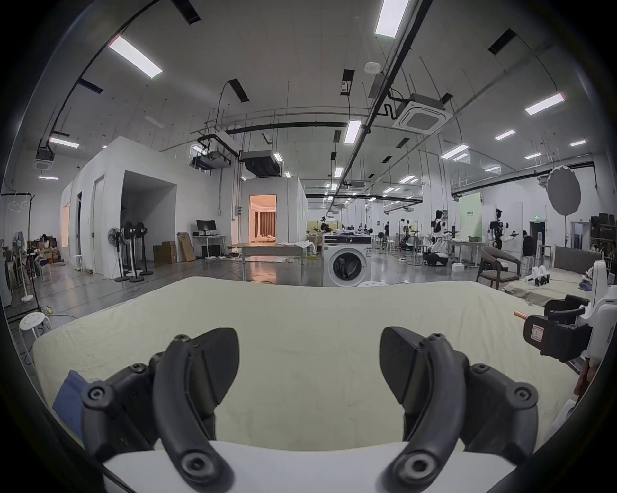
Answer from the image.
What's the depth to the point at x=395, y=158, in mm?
Roughly 8291 mm.

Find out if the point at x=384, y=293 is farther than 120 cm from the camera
no

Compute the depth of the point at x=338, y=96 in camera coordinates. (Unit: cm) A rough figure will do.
I'd say 453 cm.

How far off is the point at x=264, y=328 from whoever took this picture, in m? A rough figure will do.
I'd estimate 0.55 m.

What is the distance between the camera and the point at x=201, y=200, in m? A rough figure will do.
It's 5.66 m away.

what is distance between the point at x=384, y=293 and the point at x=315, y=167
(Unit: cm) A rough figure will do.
About 907 cm apart.

